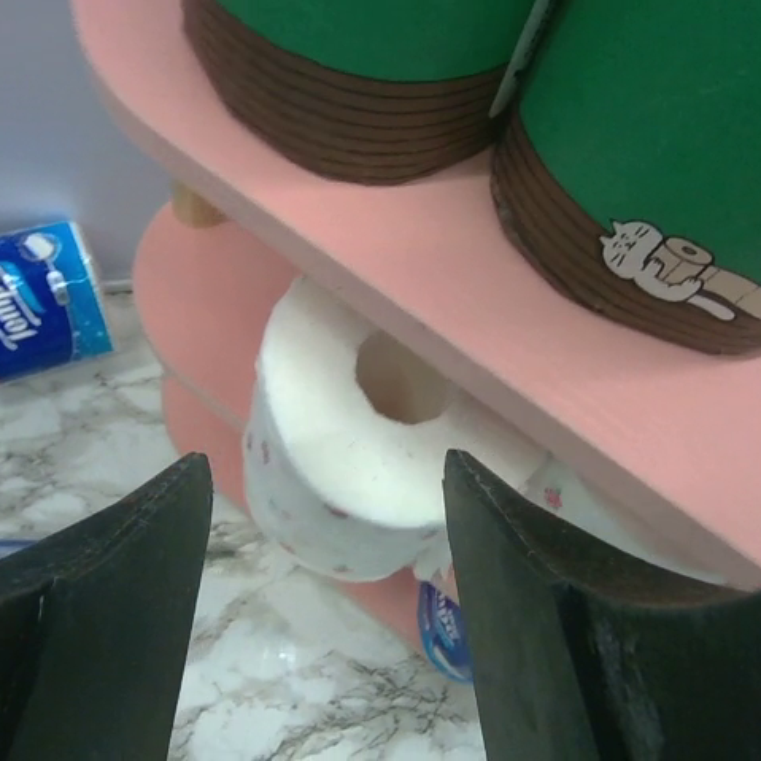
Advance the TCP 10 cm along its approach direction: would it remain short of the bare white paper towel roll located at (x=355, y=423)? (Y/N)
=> N
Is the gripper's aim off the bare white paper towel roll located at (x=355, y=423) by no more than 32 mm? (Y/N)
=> N
